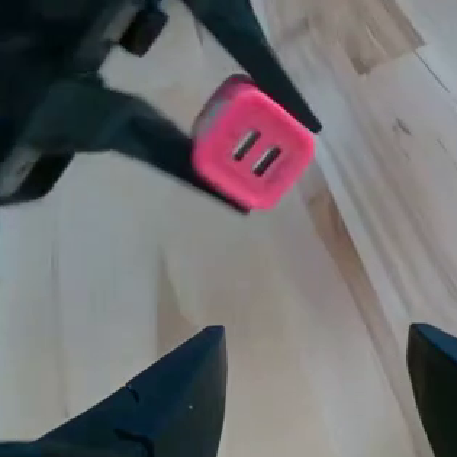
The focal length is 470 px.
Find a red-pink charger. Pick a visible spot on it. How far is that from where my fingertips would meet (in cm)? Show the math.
Where the fingertips would meet: pixel (327, 339), depth ≈ 10.9 cm
Red-pink charger: pixel (254, 144), depth ≈ 15.4 cm
Forward = object depth - fingertip depth = 15.4 - 10.9 = 4.5 cm
Right of the fingertips ≈ -1.9 cm
Down from the fingertips ≈ -5.6 cm
Total distance = √(forward² + right² + down²) = √(4.5² + (-1.9)² + (-5.6)²) = 7.4 cm
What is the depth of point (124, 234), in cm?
29.6
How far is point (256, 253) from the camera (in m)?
0.259
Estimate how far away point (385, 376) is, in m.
0.210
